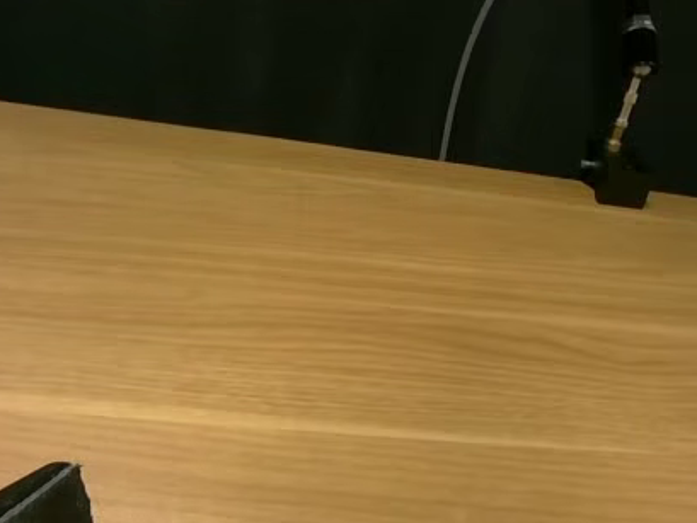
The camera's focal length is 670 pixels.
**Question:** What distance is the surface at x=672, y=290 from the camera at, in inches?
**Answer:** The depth is 18.4in.

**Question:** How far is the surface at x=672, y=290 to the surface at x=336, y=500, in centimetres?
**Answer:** The distance is about 31.6cm.

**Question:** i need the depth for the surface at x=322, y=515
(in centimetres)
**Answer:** The camera is 27.0cm from the surface at x=322, y=515.

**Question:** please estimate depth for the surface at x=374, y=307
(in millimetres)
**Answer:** The depth is 402mm.

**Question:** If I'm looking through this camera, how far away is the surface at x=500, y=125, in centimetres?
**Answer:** 68.7cm from the camera.

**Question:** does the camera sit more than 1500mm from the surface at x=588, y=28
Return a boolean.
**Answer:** false

